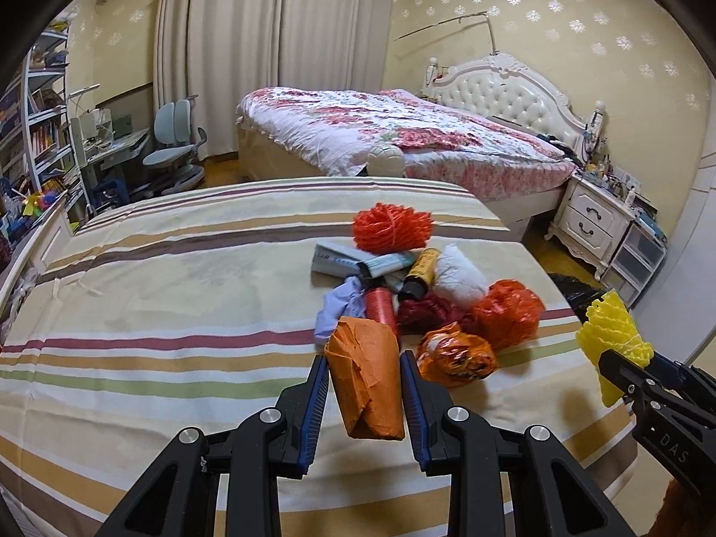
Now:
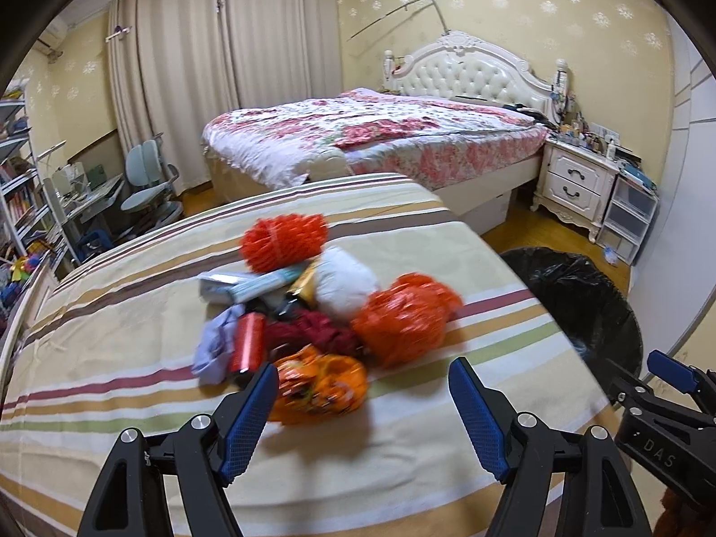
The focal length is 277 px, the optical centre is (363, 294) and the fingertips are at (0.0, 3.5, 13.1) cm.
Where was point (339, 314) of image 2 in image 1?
[459, 301]
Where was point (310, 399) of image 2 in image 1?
[467, 364]
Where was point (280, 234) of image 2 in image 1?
[400, 222]
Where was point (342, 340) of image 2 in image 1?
[469, 322]
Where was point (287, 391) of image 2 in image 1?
[457, 356]
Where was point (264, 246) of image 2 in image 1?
[383, 229]
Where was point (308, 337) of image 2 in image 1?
[439, 316]
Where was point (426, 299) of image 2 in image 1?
[529, 300]
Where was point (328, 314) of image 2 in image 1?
[449, 300]
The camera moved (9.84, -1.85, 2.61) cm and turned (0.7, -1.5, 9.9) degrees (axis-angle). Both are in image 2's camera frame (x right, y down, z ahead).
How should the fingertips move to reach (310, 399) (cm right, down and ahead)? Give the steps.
In image 1: (467, 364)
Lens distortion: too large to triangulate
Estimated depth ≈ 12.5 cm
Right of the camera ≈ -2.5 cm
Down from the camera ≈ 5.0 cm
Offset = (right, down, depth) − fingertips = (-2.5, 5.0, 12.5) − (0.0, 3.5, 13.1) = (-2.5, 1.5, -0.6) cm
Between the fingers? maybe
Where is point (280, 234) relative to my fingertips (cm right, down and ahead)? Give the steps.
In image 1: (400, 222)
Lens distortion: small
Without the rotation = (400, 222) rotated by (-0.7, 1.5, -9.9) degrees = (395, 219)
Parallax in x = 395 − 280 = 115 px
Pixels from centre = 395 − 363 = 32 px
Depth = (focal length × move right − pixels from centre × move ahead) / parallax = (277 × 9.84 − 32 × 2.61) / 115 = (2725.68 − 83.52) / 115 = 2642.16 / 115 = 23.0 cm
Right of the camera ≈ -7.2 cm
Down from the camera ≈ -5.3 cm
Offset = (right, down, depth) − fingertips = (-7.2, -5.3, 23.0) − (0.0, 3.5, 13.1) = (-7.2, -8.8, 9.9) cm
Between the fingers? no
